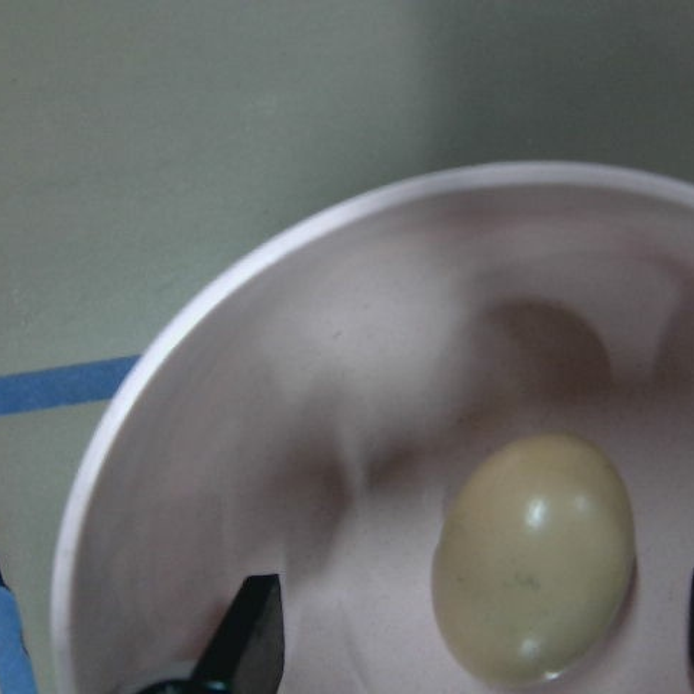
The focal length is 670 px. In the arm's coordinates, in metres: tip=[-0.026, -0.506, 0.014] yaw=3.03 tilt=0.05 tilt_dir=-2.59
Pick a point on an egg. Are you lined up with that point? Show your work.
Egg: at (532, 567)
Going straight down, the gripper lands at: (481, 590)
Gap right in the image ≈ 0.008 m
Gap up in the image ≈ 0.015 m
Image right, in the arm's axes = (cos(yaw), sin(yaw)) = (cos(3.03), sin(3.03)) = (-0.994, 0.111)
Image up, in the arm's axes = (-sin(yaw), cos(yaw)) = (-0.111, -0.994)
Move = gap right × image right + gap up × image up = 0.008 × (-0.994, 0.111) + 0.015 × (-0.111, -0.994) = (-0.010, -0.014) m
Target = tip + move = (-0.026, -0.506) + (-0.010, -0.014) = (-0.036, -0.520) m
Length of the move = √((-0.010)² + (-0.014)²) = 0.017 m
Lined up (within 0.02 m)? 0.017 < 0.02, so yes
